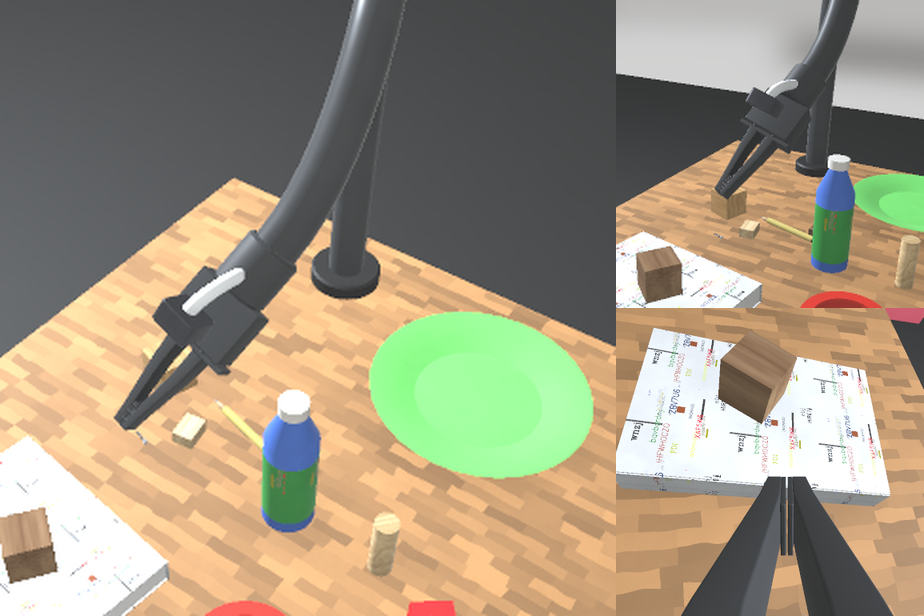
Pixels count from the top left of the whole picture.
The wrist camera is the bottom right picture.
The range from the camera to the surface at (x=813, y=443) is 9.6 inches.
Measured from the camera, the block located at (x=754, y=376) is 8.1 inches away.
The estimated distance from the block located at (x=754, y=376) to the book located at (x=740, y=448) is 2.3 inches.
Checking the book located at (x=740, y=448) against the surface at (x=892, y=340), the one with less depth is the book located at (x=740, y=448).
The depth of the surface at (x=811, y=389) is 10.8 inches.
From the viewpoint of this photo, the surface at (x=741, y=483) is 8.4 inches away.
